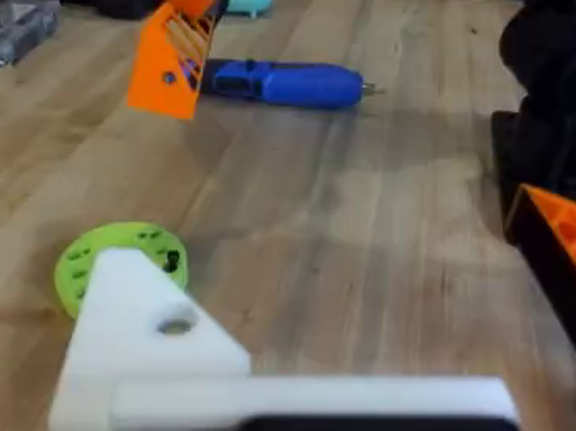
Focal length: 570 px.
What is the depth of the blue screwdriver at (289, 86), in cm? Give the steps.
Physical size ~ 4.4 cm
Edges: (288, 106), (291, 62)
Apparent size = sqrt((291 - 288)**2 + (106 - 62)**2) = 44 px
Depth = focal length * physical size / apparent size = 570 * 4.4 / 44 = 57.0 cm
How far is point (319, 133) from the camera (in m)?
0.559
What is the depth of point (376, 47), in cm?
72.8
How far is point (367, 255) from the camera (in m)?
0.418
